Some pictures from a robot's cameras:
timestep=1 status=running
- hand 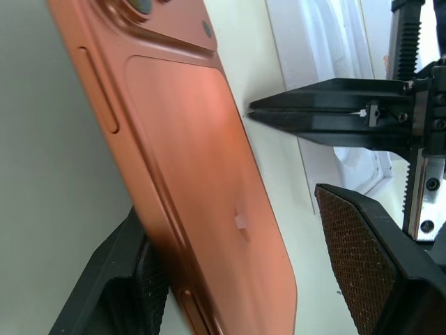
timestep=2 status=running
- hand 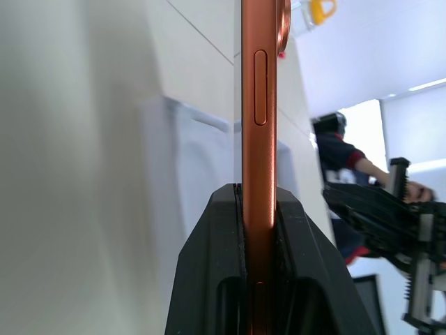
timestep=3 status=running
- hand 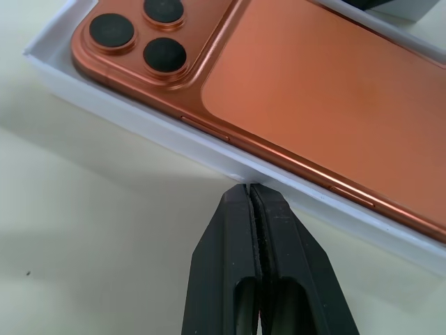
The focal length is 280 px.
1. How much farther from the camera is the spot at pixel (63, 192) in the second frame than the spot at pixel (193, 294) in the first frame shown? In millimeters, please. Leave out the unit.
68
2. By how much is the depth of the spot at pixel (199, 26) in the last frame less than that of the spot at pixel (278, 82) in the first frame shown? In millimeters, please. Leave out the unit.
85
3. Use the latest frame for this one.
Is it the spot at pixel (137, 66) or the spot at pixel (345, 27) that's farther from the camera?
spot at pixel (345, 27)
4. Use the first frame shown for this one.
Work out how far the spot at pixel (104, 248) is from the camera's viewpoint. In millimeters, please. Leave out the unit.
64
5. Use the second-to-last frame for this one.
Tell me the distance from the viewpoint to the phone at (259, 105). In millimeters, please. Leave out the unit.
70
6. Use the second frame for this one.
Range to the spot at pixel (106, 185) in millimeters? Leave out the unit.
157
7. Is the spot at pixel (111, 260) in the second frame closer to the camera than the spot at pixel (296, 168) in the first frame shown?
Yes
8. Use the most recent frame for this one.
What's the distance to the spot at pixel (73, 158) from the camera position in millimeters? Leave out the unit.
101
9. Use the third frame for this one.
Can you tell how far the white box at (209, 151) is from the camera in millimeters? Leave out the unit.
90
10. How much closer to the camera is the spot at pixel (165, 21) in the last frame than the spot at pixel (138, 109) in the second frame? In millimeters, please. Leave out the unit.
101
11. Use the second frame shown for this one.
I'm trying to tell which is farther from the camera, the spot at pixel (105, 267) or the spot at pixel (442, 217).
spot at pixel (442, 217)
